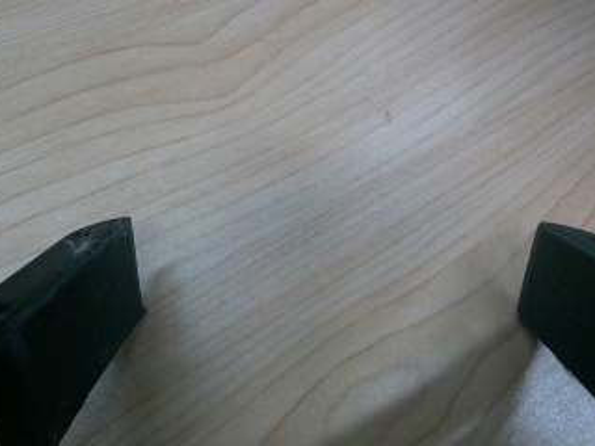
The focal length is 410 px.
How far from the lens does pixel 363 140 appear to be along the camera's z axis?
0.117m

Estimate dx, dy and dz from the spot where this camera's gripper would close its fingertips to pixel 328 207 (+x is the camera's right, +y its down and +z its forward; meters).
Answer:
(0.000, -0.012, -0.006)

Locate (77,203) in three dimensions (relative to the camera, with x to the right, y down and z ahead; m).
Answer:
(-0.059, -0.005, 0.107)

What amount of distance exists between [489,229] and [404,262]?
0.025 m

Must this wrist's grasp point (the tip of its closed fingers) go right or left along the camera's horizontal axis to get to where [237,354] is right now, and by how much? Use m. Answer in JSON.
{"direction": "left", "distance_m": 0.022}

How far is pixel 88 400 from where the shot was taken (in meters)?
0.088

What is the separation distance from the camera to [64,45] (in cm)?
13.2

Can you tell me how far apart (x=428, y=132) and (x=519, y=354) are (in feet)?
0.209

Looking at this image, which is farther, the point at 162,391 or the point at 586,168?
the point at 586,168

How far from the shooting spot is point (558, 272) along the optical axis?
0.249 ft

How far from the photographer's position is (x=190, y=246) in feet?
0.337

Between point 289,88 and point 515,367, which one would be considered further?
point 289,88

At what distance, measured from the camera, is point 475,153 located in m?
0.116

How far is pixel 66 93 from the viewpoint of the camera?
12.3 centimetres

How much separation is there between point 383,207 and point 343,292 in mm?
26

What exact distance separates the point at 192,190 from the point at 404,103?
0.069 meters

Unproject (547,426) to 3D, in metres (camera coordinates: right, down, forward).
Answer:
(0.053, 0.044, 0.086)

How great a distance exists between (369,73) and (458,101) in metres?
0.029

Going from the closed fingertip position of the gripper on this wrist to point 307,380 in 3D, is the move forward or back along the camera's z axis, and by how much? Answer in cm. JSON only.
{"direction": "back", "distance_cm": 2.4}

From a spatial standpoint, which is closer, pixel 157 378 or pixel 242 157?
pixel 157 378

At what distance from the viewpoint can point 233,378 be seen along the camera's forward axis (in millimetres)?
89

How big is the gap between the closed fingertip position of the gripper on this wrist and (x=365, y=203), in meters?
0.017

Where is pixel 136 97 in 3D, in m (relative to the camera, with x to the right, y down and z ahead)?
(-0.050, -0.039, 0.123)

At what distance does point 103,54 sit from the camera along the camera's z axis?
131 mm
